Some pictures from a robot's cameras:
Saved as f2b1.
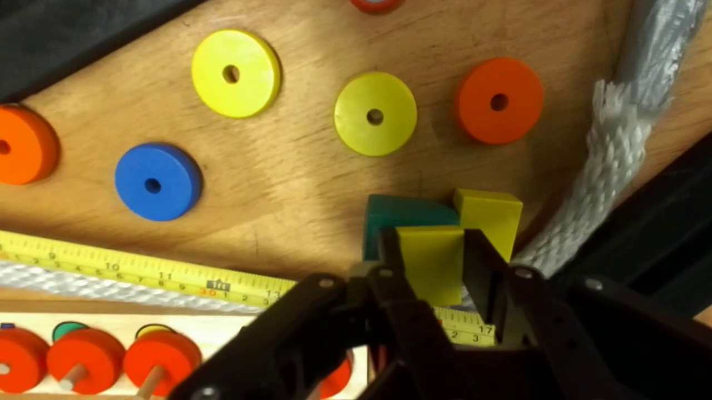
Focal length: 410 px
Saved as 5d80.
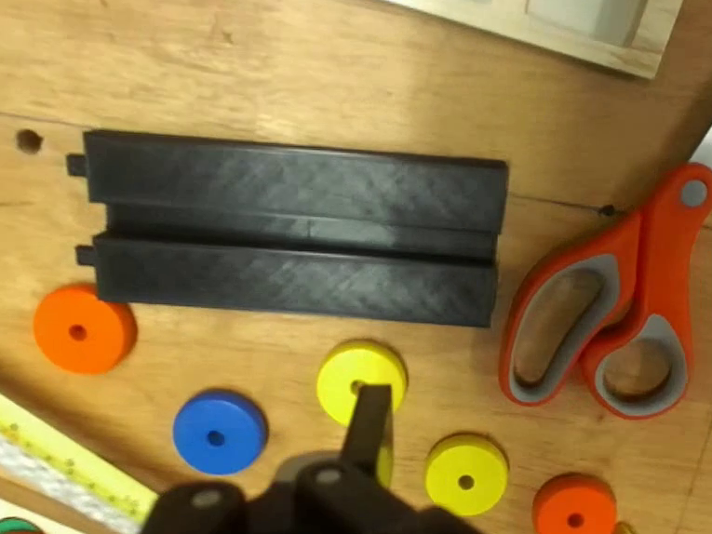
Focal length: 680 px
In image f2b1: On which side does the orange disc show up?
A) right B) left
A
